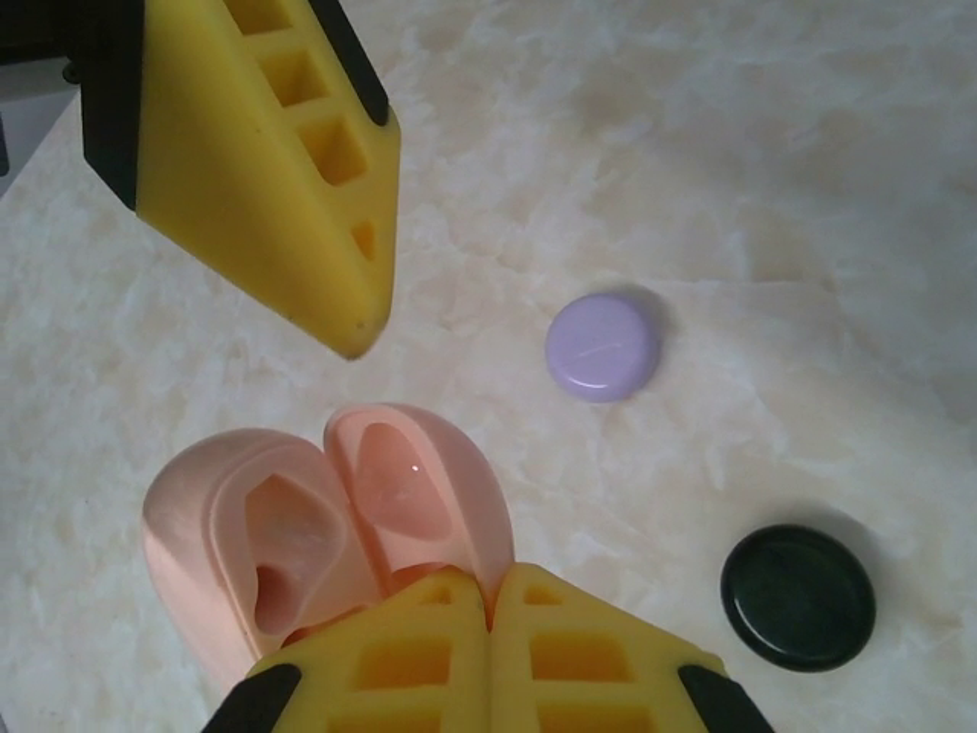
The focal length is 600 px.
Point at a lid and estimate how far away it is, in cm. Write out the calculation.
Position in the image: (799, 599)
Endpoints: (750, 646), (846, 550)
Span in pixels = sqrt((846 - 750)^2 + (646 - 550)^2) = 136 px
Physical span: about 4.7 cm
Depth = focal length * physical span / span in pixels = 600 * 4.7 / 136 = 20.7 cm
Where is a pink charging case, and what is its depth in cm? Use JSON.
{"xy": [238, 588], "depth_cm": 7.3}
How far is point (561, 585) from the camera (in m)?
0.084
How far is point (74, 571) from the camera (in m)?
0.371
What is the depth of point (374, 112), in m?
0.098
